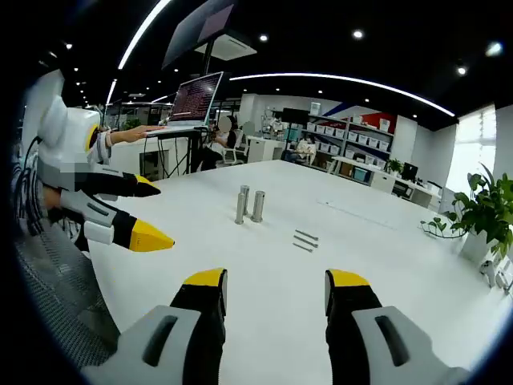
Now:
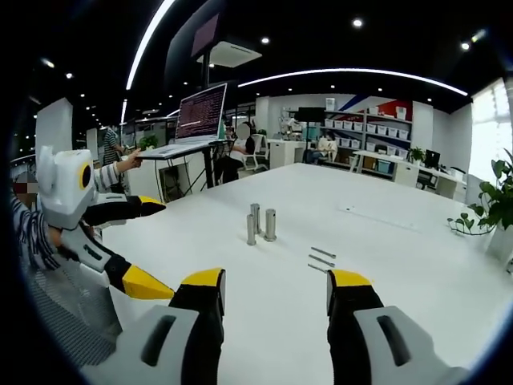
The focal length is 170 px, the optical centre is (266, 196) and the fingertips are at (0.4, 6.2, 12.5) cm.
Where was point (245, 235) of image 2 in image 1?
[233, 214]
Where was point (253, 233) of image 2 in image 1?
[242, 213]
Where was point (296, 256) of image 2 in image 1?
[282, 236]
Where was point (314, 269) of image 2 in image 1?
[298, 247]
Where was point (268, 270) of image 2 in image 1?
[256, 246]
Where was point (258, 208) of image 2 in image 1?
[248, 189]
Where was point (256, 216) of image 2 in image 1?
[246, 197]
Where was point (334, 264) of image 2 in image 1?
[317, 245]
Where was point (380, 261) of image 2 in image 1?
[359, 248]
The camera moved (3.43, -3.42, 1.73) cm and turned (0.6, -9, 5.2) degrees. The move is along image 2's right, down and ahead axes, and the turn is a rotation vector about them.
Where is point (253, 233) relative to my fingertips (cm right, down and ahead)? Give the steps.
In image 1: (242, 213)
Lens distortion: small
Corrected for the turn = (242, 213) rotated by (-0.6, 9, -5.2) degrees = (271, 216)
Disparity in x = 271 - 253 = 18 px
Pixels from centre = 271 - 266 = 5 px
Depth = (focal length * move right - pixels from centre * move ahead) / disparity = (170 * 3.43 - 5 * 1.73) / 18 = (583.1 - 8.65) / 18 = 574.45 / 18 = 31.9 cm
Right of the camera ~ -2.4 cm
Down from the camera ~ 7.1 cm
From the fingertips = (right, down, depth) - fingertips = (-2.4, 7.1, 31.9) - (0.4, 6.2, 12.5) = (-2.8, 0.9, 19.4) cm
Is that point where the fingertips would close? no
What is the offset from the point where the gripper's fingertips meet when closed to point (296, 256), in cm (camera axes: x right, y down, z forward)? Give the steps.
In image 1: (282, 236)
Lens distortion: too large to triangulate
Estimated depth ~ 29.7 cm
Right of the camera ~ 5.7 cm
Down from the camera ~ 11.0 cm
From the fingertips = (right, down, depth) - fingertips = (5.7, 11.0, 29.7) - (0.4, 6.2, 12.5) = (5.3, 4.8, 17.2) cm
Is that point where the fingertips would close? no
